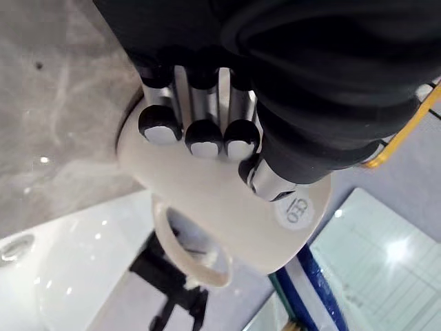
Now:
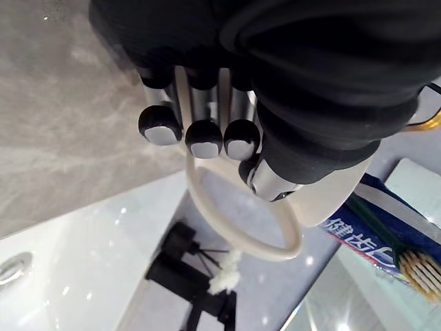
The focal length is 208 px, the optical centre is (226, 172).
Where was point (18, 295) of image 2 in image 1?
[15, 273]
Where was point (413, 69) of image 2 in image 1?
on the gripper
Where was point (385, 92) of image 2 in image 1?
on the gripper
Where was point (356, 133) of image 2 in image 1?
on the gripper
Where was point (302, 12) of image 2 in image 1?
on the gripper
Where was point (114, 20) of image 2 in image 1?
on the gripper
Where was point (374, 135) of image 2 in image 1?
on the gripper
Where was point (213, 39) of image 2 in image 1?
on the gripper
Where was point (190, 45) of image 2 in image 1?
on the gripper
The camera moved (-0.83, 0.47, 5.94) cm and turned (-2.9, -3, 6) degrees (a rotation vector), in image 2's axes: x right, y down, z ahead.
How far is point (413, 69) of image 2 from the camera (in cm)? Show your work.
In image 1: it moves with the camera, so can't triangulate
Depth by eye ≈ 4.1 cm
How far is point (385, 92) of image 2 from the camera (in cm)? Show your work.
In image 1: it moves with the camera, so can't triangulate
Depth by eye ≈ 4.7 cm
